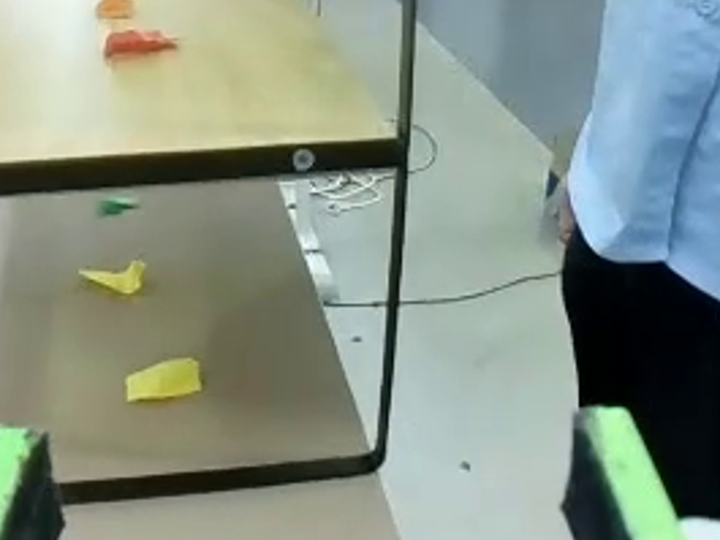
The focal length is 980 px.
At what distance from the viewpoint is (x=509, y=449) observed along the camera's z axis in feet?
5.519

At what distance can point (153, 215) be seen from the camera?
24.71 inches

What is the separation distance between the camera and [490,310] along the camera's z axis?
205.2 cm

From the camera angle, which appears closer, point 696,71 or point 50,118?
point 50,118

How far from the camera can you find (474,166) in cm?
268.9

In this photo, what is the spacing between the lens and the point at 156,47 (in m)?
0.427

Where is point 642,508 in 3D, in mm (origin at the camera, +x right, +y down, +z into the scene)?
(35, 30, 117)

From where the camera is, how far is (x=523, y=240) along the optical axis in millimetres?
2332

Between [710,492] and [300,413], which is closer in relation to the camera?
[300,413]

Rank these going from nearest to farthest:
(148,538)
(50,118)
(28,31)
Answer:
(50,118) < (148,538) < (28,31)

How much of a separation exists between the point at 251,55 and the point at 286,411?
16.9cm

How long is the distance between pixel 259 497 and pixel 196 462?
3.6 cm

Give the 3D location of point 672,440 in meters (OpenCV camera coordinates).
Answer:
(0.215, 0.120, 0.647)

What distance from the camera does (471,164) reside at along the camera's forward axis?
2.688 m

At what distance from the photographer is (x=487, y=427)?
172.9 centimetres

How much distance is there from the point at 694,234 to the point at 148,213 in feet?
1.144

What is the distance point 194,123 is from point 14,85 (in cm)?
9.1

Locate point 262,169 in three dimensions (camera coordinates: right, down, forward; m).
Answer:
(-0.034, -0.035, 0.343)

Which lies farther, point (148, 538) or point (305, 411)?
point (305, 411)

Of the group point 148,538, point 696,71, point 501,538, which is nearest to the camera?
point 148,538

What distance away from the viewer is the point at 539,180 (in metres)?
2.615

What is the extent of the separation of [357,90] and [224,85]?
0.054m

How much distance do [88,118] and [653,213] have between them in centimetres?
36.7
